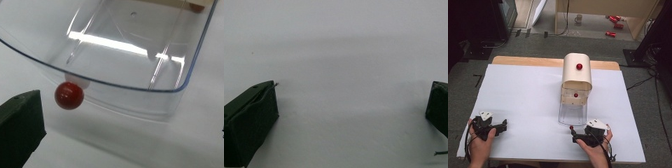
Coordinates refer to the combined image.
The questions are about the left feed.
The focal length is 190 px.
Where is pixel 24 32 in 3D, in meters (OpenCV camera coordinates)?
(-0.097, -0.056, 0.207)

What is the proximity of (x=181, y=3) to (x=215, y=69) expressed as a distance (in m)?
0.085

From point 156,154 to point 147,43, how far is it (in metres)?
0.097

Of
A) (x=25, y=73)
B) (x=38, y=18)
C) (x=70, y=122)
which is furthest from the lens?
(x=38, y=18)

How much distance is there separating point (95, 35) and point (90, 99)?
71mm

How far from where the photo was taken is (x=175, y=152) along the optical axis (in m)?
0.119

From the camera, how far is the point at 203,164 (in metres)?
0.113

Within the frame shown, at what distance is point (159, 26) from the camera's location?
17.7cm

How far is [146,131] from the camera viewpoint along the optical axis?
13.0cm

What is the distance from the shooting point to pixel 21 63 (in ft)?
0.605

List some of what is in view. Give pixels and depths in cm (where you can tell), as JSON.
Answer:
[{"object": "clear plastic drawer", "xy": [108, 49]}, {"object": "small red knob", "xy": [69, 95], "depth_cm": 11.5}]

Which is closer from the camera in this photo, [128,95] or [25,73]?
[128,95]

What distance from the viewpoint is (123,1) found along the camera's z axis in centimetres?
20.5

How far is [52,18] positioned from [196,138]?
0.189 m

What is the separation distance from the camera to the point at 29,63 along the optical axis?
0.599ft

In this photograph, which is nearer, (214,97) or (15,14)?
(214,97)

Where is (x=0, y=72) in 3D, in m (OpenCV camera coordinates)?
(-0.108, -0.011, 0.183)

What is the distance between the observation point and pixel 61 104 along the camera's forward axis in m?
0.118
